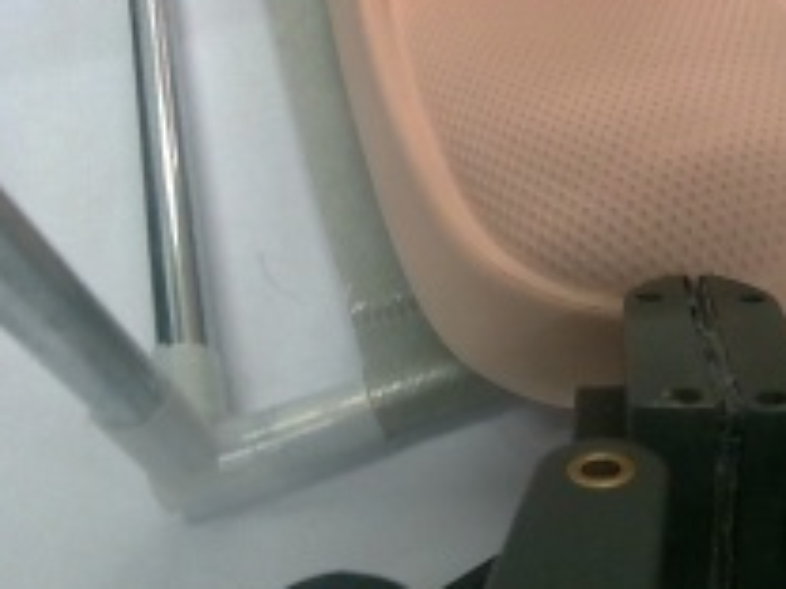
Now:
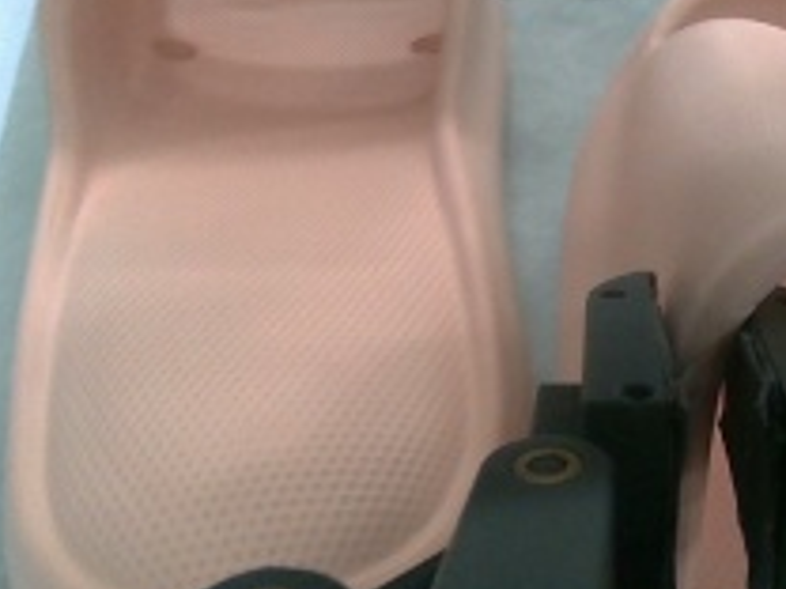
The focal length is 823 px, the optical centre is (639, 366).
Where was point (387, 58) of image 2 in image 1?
out of view
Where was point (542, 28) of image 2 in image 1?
out of view
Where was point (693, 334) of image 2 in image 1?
moved
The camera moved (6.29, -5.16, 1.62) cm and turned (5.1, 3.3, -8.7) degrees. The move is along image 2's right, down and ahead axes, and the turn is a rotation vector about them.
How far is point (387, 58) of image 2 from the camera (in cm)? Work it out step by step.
Match in image 1: out of view, so can't triangulate
Estimated depth ≈ 22.1 cm
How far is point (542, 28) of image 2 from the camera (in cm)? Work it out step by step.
Match in image 1: out of view, so can't triangulate
Estimated depth ≈ 27.6 cm
